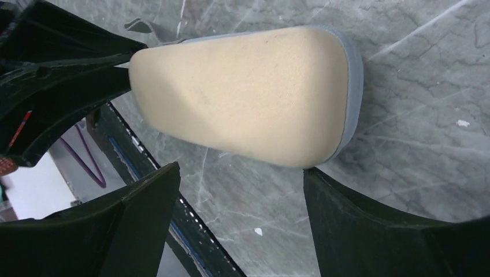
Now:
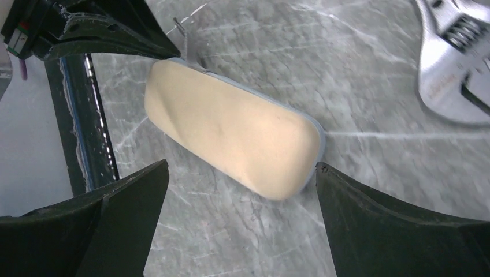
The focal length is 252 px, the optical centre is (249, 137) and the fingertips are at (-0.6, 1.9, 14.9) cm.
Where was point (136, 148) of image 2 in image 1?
[214, 198]
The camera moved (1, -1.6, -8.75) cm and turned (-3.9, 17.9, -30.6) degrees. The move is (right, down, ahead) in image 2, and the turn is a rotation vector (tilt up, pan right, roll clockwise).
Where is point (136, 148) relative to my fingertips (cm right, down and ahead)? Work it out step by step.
In image 1: (214, 198)
Lens distortion: small
Corrected for the turn = (214, 198) rotated by (3.9, -17.9, 30.6) degrees = (106, 136)
Disparity in x = 106 - 136 = -30 px
Pixels from centre = 106 - 249 = -143 px
Depth = (focal length * move right - pixels from centre * move ahead) / disparity = (252 * 1 - (-143) * (-8.75)) / (-30) = (252 - 1251.25) / (-30) = -999.25 / (-30) = 33.3 cm
Right of the camera = (x - centre x) * depth / focal length = (136 - 249) * 33.3 / 252 = -14.9 cm
Down from the camera = (y - centre y) * depth / focal length = (148 - 137) * 33.3 / 252 = 1.5 cm
From the fingertips = (right, down, depth) - fingertips = (-14.9, 1.5, 33.3) - (-0.6, 1.9, 14.9) = (-14.3, -0.4, 18.4) cm
If I closed now, would that point be between the fingertips? no
